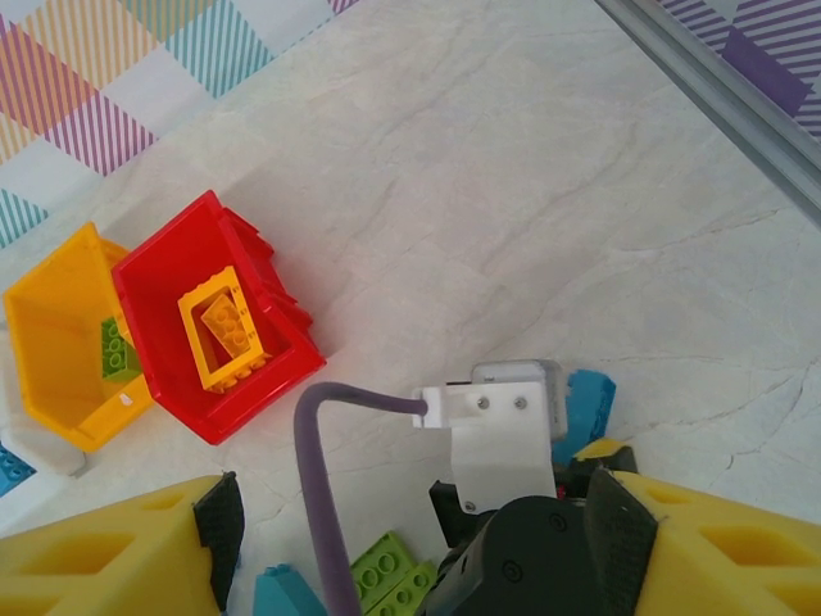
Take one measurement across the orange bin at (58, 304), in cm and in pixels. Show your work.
Actual span ~ 19.7 cm
Edge pixels: (61, 246), (94, 450)
Apparent span = sqrt((94 - 61)**2 + (450 - 246)**2) = 207 px
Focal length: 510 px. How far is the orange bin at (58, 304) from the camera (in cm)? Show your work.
Distance from the camera = focal length * actual span / apparent span = 510 * 19.7 / 207 = 48.5 cm
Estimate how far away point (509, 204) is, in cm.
42.2
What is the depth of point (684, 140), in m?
0.39
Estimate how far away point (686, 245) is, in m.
0.36
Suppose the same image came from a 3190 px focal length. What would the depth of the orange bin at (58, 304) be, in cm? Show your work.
Distance from the camera = focal length * actual span / apparent span = 3190 * 19.7 / 207 = 303.6 cm
